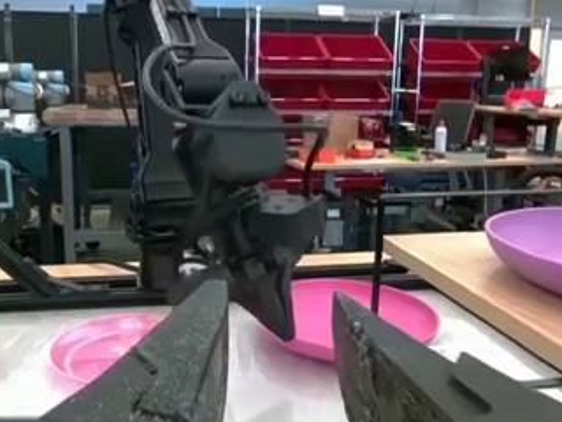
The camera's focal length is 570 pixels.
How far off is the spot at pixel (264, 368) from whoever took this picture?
1.8 ft
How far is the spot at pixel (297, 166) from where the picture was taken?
9.6 ft
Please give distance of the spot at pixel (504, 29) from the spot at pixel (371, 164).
8.0 ft
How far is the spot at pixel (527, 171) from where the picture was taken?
10.5 ft
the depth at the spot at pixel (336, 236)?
9.5 ft
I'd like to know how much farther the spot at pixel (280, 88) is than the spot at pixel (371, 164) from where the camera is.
2.8 ft
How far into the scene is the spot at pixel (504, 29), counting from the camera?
15.2 ft
